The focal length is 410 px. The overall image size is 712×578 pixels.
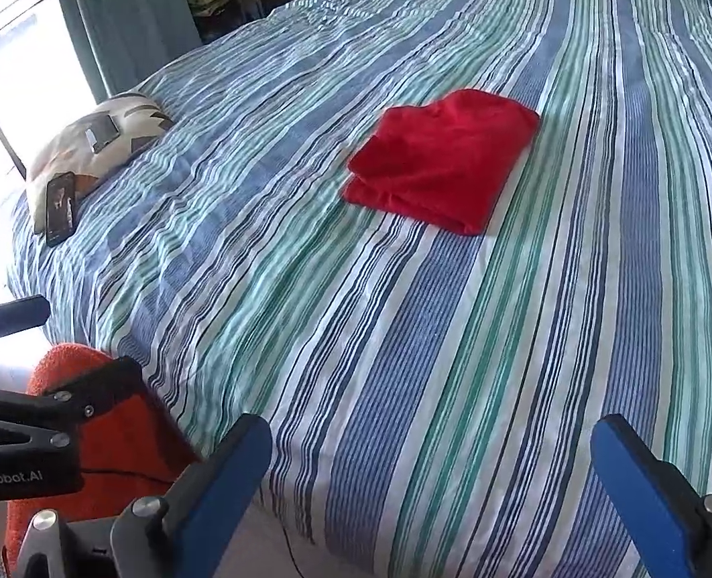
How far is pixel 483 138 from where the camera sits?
0.47 m

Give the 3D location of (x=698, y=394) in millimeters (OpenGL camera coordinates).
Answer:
(296, -93, -262)

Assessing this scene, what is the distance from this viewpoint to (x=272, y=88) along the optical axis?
78.9 centimetres

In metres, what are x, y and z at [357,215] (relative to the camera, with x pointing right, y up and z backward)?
(0.000, 0.088, -0.491)

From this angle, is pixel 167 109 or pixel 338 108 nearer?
pixel 338 108

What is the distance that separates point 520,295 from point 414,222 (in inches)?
5.98

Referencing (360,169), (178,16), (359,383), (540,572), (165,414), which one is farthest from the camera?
(178,16)

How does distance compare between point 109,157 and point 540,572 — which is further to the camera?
point 109,157

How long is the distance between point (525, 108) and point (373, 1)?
100.9 cm

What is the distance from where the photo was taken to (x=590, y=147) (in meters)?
0.47

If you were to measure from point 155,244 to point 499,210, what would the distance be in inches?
18.67

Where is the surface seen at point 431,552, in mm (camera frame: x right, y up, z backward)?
(53, -216, -285)

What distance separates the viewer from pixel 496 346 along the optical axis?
340mm

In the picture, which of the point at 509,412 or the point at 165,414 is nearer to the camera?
the point at 509,412

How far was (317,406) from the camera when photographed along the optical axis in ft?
1.16

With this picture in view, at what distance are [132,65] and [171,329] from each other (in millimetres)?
1816

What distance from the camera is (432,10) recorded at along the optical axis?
1.01 metres

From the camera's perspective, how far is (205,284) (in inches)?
18.44

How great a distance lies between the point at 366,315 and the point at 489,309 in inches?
4.53

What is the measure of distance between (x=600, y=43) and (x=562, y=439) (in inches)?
37.40

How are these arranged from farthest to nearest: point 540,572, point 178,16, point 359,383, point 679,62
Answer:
point 178,16 → point 679,62 → point 359,383 → point 540,572

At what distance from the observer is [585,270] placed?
36.5 centimetres

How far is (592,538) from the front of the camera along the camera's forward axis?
23.3 cm
